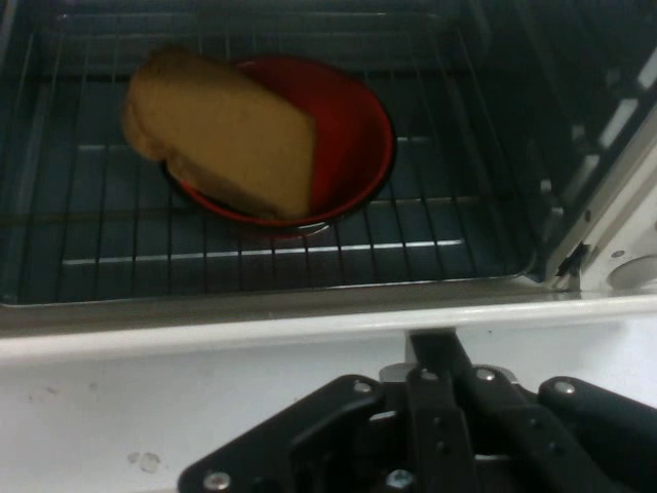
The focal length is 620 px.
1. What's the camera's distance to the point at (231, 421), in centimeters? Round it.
around 35 centimeters
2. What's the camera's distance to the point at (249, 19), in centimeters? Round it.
around 54 centimeters
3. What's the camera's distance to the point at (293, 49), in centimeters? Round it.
around 55 centimeters
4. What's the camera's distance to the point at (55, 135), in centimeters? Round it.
around 49 centimeters
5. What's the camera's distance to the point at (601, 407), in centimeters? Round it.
around 13 centimeters
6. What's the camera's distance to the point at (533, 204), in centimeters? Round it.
around 44 centimeters
